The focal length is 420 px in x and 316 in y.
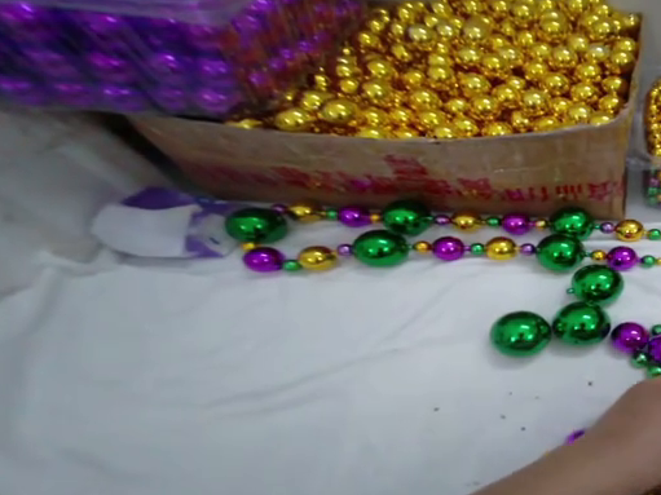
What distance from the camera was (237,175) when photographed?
66.9 cm

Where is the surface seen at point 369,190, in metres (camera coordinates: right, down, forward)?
(0.038, -0.093, 0.579)

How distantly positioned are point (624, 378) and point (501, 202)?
1.000 ft

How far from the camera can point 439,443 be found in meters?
0.361

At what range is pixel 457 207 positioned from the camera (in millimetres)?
541

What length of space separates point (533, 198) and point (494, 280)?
0.446ft

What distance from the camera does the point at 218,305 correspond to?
0.579 metres

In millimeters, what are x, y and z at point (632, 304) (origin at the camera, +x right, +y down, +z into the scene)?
(278, 83, 366)

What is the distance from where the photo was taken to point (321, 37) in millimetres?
577

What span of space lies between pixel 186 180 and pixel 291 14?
13.13 inches

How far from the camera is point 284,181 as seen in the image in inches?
24.61

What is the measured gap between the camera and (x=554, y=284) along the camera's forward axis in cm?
42.2

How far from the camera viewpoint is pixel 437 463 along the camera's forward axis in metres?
0.349

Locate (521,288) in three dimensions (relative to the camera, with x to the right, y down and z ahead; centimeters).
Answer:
(17.8, 6.1, 44.0)

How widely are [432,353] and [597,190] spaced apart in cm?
29.1

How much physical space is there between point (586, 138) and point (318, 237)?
38.2 centimetres

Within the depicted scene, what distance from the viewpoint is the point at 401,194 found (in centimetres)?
55.3
